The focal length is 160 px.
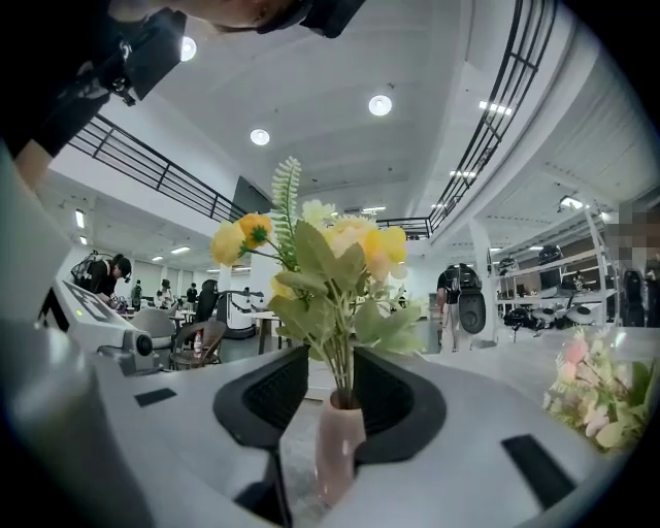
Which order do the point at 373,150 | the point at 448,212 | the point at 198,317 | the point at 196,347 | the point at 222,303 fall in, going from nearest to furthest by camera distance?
the point at 196,347
the point at 198,317
the point at 222,303
the point at 448,212
the point at 373,150

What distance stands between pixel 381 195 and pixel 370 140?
2.932 metres

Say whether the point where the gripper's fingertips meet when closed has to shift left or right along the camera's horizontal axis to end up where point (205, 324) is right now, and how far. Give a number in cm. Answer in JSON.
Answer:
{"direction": "left", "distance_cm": 122.7}

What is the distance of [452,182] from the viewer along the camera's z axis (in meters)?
2.966

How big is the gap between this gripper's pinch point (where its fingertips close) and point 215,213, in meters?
4.847

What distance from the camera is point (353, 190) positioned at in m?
6.691

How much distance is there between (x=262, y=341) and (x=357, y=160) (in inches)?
248.28

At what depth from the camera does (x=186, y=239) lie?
354.8cm

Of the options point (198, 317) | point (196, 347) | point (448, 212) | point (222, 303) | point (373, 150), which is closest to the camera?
point (196, 347)

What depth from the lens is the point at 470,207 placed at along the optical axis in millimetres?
2279

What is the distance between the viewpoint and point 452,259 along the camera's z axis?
534.0 cm

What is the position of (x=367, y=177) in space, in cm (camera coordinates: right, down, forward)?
(158.9, -380.4, 592.7)

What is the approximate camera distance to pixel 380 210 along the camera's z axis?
8.051 metres

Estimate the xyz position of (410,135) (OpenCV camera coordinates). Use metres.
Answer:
(2.596, -4.254, 3.767)

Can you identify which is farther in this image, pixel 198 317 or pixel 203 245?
pixel 203 245

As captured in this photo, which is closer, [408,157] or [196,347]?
[196,347]

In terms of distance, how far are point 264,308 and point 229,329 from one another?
3.322 feet

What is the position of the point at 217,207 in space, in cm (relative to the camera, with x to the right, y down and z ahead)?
(-305.1, -164.1, 353.5)

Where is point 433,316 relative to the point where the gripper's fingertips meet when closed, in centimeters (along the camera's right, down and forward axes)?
(395.0, 176.4, 505.6)

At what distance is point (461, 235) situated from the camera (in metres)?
3.255

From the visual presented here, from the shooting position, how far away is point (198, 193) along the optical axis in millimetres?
3100

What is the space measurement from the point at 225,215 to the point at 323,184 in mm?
4284

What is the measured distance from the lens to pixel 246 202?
5.837 metres

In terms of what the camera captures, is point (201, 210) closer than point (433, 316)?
Yes

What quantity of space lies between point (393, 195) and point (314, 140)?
4386mm

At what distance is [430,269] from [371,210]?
170.82 inches

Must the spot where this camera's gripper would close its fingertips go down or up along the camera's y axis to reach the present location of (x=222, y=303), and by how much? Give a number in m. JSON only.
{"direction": "down", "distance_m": 0.720}
